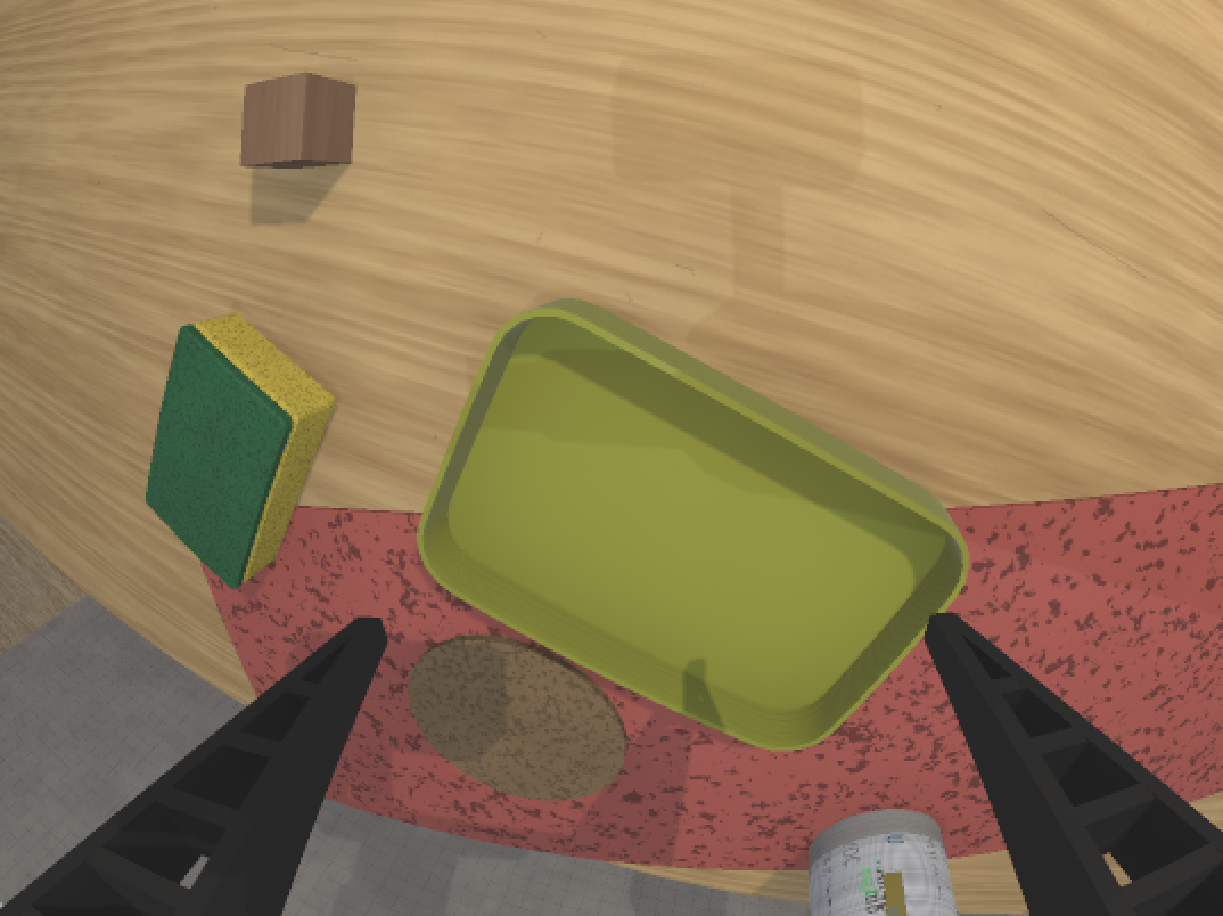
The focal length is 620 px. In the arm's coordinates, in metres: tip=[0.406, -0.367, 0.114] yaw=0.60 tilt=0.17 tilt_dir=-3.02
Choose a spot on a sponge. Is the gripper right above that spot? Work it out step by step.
Sponge: pixel (233, 445)
Where the gripper would land: (701, 447)
Error right in the picture ≈ -0.166 m
Error up in the picture ≈ 0.001 m
Picture right, in the arm's axes = (cos(yaw), sin(yaw)) = (cos(0.60), sin(0.60)) = (0.825, 0.565)
Picture up, in the arm's axes = (-sin(yaw), cos(yaw)) = (-0.565, 0.825)
Move = error right · picture right + error up · picture up = -0.166 · (0.825, 0.565) + 0.001 · (-0.565, 0.825) = (-0.138, -0.093) m
New position = tip + move = (0.406, -0.367) + (-0.138, -0.093) = (0.268, -0.460) m
Distance to move = √((-0.138)² + (-0.093)²) = 0.166 m
Lined up (within 0.02 m)? 0.166 ≥ 0.02, so no
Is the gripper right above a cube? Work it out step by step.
Cube: pixel (297, 121)
Where the gripper would land: (701, 447)
Error right in the picture ≈ -0.125 m
Error up in the picture ≈ 0.110 m
Picture right, in the arm's axes = (cos(yaw), sin(yaw)) = (cos(0.60), sin(0.60)) = (0.825, 0.565)
Picture up, in the arm's axes = (-sin(yaw), cos(yaw)) = (-0.565, 0.825)
Move = error right · picture right + error up · picture up = -0.125 · (0.825, 0.565) + 0.110 · (-0.565, 0.825) = (-0.165, 0.020) m
New position = tip + move = (0.406, -0.367) + (-0.165, 0.020) = (0.241, -0.347) m
Distance to move = √((-0.165)² + 0.020²) = 0.166 m
Lined up (within 0.02 m)? 0.166 ≥ 0.02, so no
